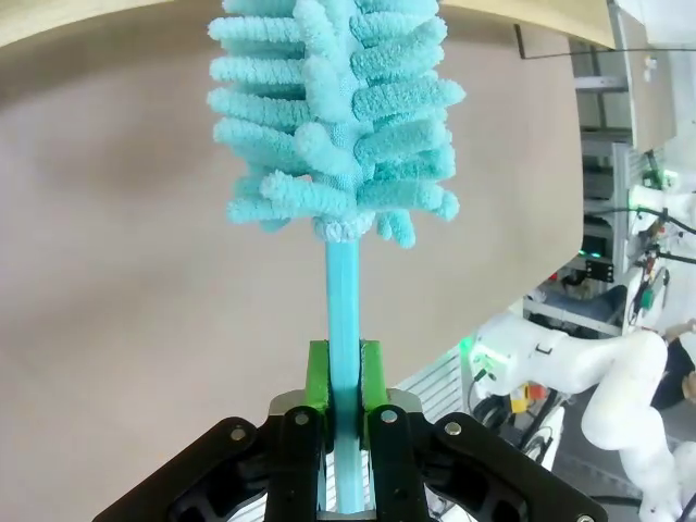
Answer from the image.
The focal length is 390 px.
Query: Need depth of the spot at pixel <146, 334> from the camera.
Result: Roughly 31.0 centimetres
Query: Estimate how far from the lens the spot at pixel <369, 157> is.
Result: Roughly 10.2 centimetres
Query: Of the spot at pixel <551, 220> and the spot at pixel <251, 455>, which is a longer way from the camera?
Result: The spot at pixel <551, 220>
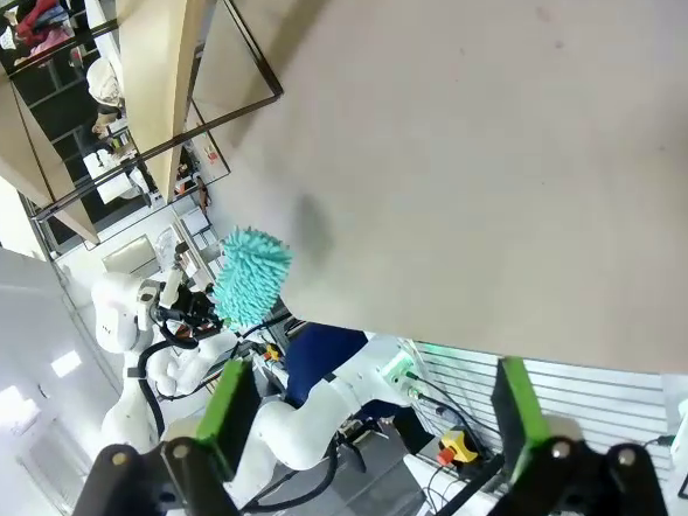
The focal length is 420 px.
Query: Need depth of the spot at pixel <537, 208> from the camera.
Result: Roughly 30.8 centimetres
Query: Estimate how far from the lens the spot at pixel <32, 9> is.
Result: Roughly 255.3 centimetres
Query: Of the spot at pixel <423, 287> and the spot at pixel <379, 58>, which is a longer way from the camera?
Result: The spot at pixel <423, 287>
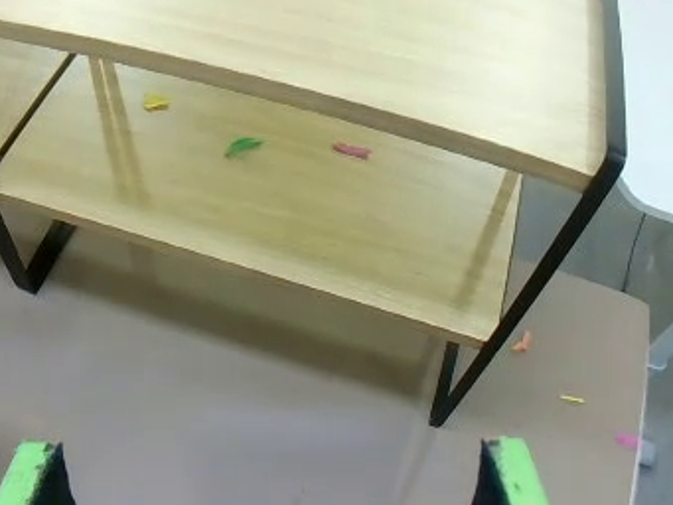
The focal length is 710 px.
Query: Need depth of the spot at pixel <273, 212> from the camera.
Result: Roughly 52.2 centimetres
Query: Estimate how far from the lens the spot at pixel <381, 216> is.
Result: Roughly 53.3 centimetres
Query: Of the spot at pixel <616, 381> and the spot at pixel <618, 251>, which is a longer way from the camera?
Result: The spot at pixel <618, 251>
